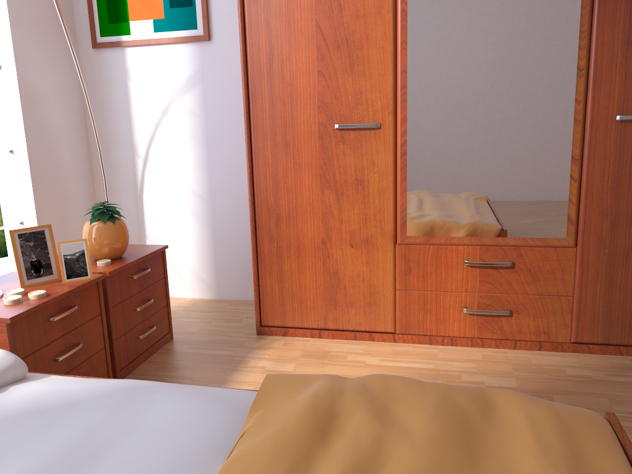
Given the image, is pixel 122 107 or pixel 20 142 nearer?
pixel 20 142

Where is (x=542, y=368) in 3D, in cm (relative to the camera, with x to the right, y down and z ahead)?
(84, 49, 204)

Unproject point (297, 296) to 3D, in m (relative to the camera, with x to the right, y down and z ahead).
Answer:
(-0.08, 0.26, 2.37)

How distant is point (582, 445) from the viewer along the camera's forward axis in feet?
3.33

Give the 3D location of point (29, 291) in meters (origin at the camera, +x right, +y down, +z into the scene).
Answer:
(-0.91, 0.17, 1.74)

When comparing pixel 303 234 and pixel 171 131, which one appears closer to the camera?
pixel 303 234

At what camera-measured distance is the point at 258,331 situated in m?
2.44

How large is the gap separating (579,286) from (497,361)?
43cm

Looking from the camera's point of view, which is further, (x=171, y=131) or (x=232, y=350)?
(x=171, y=131)

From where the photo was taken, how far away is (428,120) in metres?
2.09

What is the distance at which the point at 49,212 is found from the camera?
266cm

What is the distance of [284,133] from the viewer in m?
2.23

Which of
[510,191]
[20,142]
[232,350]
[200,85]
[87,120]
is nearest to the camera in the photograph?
[510,191]

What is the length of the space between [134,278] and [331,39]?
1192 millimetres

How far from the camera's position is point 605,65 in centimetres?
193

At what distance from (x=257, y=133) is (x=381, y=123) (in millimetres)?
512

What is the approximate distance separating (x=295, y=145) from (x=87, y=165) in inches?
52.9

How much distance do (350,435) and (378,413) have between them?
3.7 inches

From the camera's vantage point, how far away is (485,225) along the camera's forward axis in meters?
2.13

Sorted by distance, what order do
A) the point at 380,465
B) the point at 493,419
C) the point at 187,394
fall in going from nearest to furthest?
the point at 380,465 < the point at 493,419 < the point at 187,394

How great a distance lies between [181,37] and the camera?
2.70 meters

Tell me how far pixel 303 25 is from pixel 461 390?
5.02ft

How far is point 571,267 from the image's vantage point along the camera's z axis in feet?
6.89
